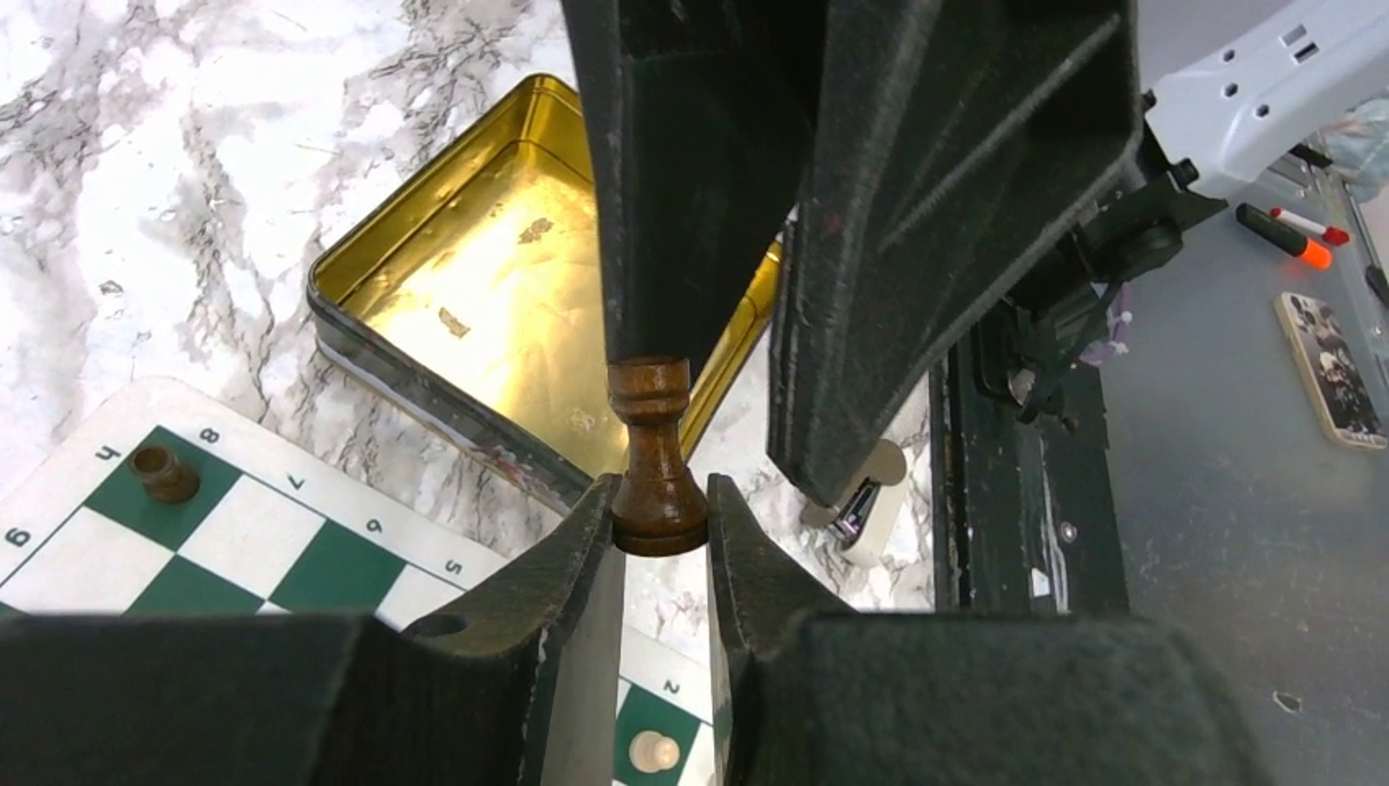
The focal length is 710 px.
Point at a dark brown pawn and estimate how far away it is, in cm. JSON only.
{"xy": [657, 503], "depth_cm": 11.3}
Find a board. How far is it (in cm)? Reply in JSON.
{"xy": [287, 541], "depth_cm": 28.1}
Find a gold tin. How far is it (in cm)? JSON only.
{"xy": [456, 295], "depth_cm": 34.7}
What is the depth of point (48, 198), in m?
0.30
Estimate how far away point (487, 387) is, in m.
0.34
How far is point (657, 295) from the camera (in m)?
0.12
